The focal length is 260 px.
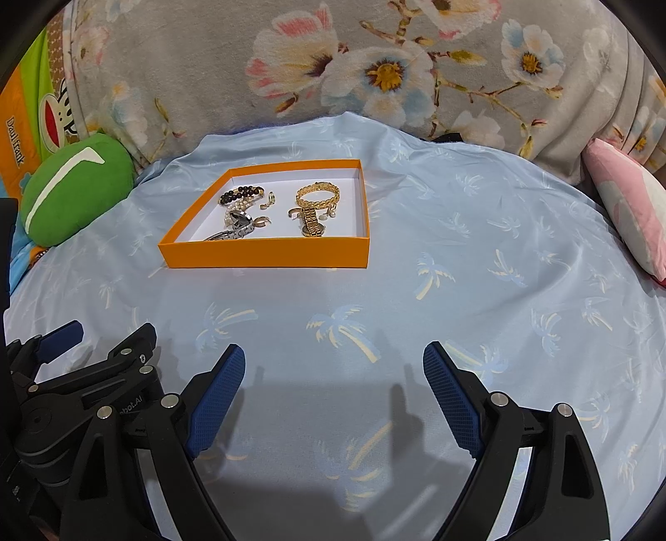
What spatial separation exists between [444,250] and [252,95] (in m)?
0.456

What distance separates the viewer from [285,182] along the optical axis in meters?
0.364

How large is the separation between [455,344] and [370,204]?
19.8 centimetres

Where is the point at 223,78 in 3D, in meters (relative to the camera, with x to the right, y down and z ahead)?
(-0.216, -0.392, 0.351)

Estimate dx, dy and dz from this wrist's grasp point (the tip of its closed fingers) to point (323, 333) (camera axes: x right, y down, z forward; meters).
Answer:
(-0.009, 0.000, 0.043)

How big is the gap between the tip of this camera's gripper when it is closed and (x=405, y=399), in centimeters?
5.2

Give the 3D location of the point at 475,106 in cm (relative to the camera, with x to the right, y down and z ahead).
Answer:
(28.2, -34.6, 36.9)

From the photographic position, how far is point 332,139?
0.399 m

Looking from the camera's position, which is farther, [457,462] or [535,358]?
[535,358]

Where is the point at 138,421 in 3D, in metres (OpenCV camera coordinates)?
(-0.062, 0.045, 0.055)

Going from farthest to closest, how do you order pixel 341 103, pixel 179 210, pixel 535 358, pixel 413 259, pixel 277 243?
1. pixel 341 103
2. pixel 179 210
3. pixel 413 259
4. pixel 277 243
5. pixel 535 358

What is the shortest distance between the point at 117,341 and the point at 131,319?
0.026 metres

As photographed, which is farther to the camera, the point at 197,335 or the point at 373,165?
the point at 373,165

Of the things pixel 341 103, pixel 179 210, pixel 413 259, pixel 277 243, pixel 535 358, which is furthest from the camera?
pixel 341 103

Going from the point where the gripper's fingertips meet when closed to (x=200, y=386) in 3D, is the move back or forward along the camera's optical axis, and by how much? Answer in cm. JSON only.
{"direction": "back", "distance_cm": 5.5}

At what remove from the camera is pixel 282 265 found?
0.223 metres

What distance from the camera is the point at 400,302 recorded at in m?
0.191

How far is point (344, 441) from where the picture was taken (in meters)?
0.117

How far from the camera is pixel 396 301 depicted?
0.628ft

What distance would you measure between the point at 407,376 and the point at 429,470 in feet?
0.199

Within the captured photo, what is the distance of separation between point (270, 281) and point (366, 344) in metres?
0.098

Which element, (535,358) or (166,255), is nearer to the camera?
(535,358)

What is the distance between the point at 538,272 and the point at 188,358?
0.330m

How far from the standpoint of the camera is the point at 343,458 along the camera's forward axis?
0.110 meters

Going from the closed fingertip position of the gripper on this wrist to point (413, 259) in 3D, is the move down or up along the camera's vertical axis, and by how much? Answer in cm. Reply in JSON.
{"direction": "up", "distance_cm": 5.5}

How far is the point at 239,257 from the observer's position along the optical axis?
0.218 metres

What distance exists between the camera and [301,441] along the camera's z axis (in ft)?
0.385
